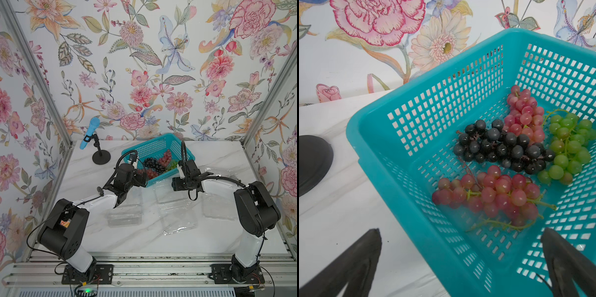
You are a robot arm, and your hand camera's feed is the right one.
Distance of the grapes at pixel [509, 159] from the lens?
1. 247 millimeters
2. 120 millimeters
1
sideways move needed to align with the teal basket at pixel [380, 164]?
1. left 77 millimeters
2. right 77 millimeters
1
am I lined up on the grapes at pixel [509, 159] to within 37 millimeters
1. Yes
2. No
2
